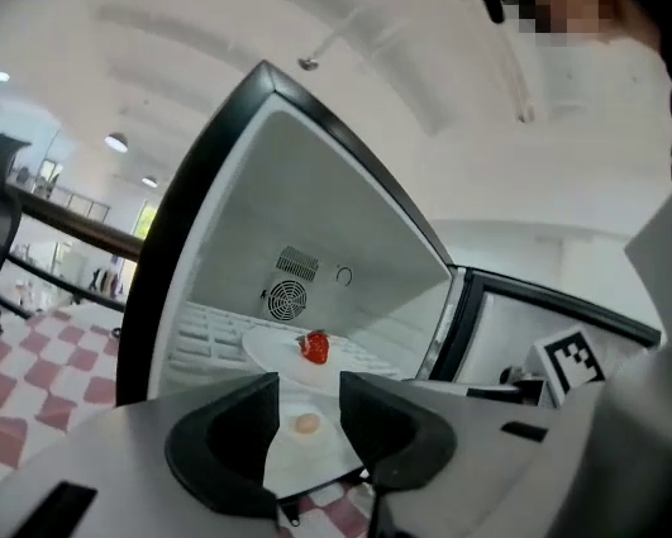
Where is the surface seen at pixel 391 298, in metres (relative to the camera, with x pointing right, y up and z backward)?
(0.116, -0.059, -0.389)

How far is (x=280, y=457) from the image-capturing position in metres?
0.225

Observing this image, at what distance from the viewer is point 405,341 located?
0.336m

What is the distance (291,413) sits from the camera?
0.328 meters

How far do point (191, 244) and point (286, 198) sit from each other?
168 mm

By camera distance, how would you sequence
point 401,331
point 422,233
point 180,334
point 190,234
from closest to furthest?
point 190,234, point 180,334, point 422,233, point 401,331

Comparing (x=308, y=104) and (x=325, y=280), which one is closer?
(x=308, y=104)

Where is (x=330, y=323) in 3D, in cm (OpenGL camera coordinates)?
(-1.0, -12.6, -43.0)

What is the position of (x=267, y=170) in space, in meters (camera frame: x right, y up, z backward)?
(-0.070, 0.106, -0.184)

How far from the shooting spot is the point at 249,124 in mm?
96

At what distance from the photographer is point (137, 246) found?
1.337 feet

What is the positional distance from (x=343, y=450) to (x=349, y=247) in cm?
40.3

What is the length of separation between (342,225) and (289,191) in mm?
89

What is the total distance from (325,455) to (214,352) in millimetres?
319

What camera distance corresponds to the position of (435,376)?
0.277 metres

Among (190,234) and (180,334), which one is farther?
(180,334)

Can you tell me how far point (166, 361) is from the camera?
86mm

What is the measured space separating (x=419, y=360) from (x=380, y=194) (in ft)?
0.929

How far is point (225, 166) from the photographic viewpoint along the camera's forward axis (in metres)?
0.092

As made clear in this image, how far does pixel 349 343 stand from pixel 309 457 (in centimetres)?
23.6

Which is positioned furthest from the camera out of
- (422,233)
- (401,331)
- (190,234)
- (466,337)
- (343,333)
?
(343,333)

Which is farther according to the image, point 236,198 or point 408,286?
point 408,286

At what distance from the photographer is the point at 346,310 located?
17.78 inches
